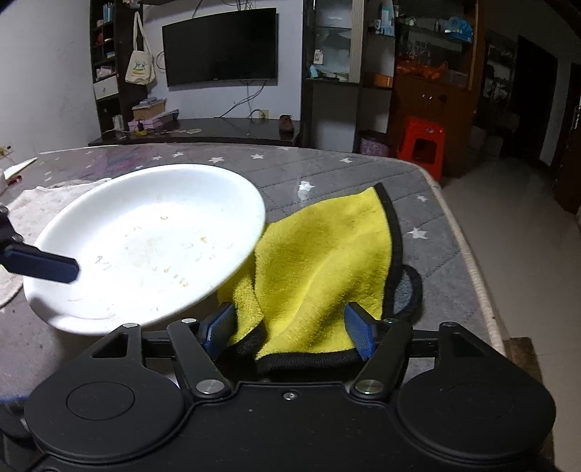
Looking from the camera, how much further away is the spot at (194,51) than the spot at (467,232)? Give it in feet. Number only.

1.1

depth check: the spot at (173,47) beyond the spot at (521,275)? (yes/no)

Yes.

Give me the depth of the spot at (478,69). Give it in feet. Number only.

4.7

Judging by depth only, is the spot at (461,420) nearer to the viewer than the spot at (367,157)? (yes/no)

Yes.

